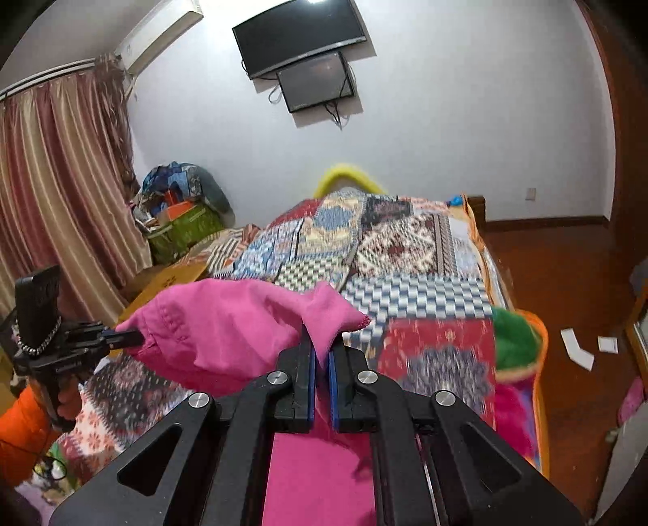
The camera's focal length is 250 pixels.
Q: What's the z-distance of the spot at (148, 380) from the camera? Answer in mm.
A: The depth is 367mm.
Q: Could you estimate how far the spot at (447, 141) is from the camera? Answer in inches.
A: Close to 45.6in.
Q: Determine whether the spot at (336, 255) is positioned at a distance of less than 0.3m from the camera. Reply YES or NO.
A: NO
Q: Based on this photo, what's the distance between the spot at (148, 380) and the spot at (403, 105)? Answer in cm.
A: Looks like 157.0cm.
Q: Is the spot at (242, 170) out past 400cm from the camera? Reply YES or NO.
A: NO
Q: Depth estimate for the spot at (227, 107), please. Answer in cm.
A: That's 133.3cm.
